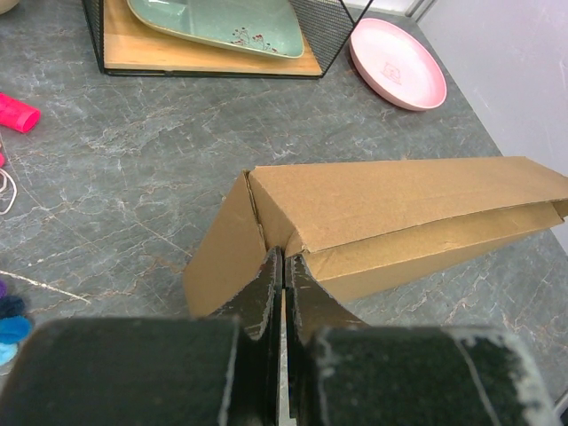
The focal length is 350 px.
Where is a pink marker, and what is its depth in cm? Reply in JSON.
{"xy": [19, 115], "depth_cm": 29.5}
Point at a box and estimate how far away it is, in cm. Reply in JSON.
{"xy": [374, 226], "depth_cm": 15.2}
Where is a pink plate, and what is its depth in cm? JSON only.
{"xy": [391, 61], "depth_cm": 61.5}
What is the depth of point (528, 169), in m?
0.271
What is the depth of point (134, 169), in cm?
33.5
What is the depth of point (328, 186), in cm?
16.8
